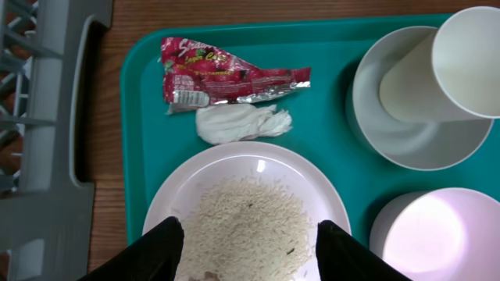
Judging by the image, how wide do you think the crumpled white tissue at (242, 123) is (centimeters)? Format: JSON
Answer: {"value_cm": 3.2}
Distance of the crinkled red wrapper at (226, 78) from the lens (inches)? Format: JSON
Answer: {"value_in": 8.6}
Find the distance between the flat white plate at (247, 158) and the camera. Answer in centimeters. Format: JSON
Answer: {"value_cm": 23.2}
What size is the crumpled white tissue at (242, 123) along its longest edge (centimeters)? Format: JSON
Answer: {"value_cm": 8.3}
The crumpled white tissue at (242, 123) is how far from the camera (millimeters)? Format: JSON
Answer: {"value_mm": 220}
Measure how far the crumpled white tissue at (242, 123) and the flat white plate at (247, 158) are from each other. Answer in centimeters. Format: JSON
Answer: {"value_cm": 3.3}
